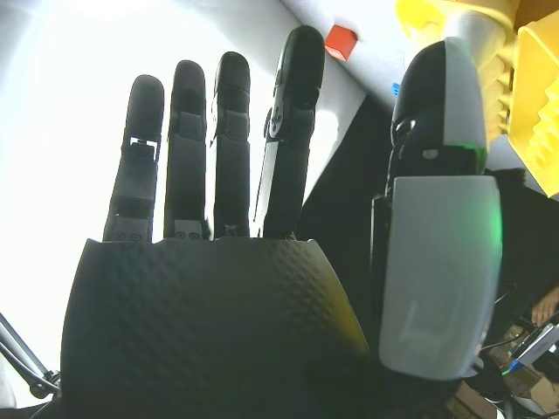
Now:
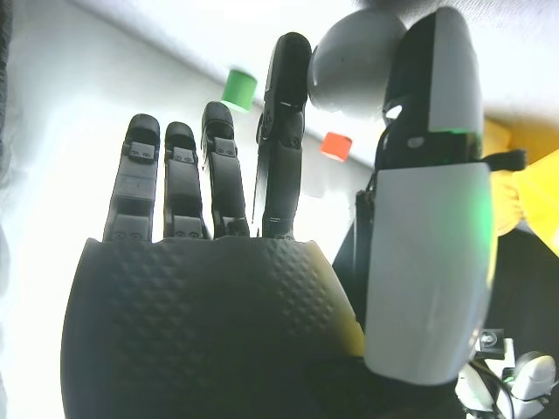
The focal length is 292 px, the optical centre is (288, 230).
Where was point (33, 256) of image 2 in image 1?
[31, 118]
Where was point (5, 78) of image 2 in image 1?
out of view
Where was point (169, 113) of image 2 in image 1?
out of view
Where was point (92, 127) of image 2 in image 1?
out of view
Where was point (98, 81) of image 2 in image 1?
out of view
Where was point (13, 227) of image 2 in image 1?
[10, 80]
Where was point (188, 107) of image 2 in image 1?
out of view
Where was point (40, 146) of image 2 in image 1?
out of view
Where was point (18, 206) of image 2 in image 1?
[16, 56]
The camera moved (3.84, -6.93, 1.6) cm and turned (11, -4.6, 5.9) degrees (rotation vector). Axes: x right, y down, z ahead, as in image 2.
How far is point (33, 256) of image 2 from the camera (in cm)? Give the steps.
Same point in image 1: (31, 118)
Lens distortion: too large to triangulate
Depth ≈ 37.1 cm
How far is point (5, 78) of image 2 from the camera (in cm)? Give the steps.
Same point in image 1: out of view, so can't triangulate
Depth ≈ 30.1 cm
